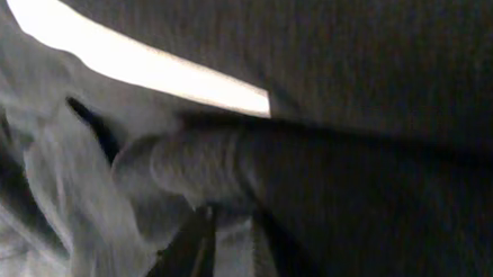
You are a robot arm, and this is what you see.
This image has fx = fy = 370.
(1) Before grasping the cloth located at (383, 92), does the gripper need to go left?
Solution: no
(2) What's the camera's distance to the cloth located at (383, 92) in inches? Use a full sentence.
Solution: The cloth located at (383, 92) lies at roughly 3.0 inches from the camera.
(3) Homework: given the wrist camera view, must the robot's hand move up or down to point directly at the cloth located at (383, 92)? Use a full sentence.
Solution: Seen from the hand camera, aiming at the cloth located at (383, 92) calls for a shift up.
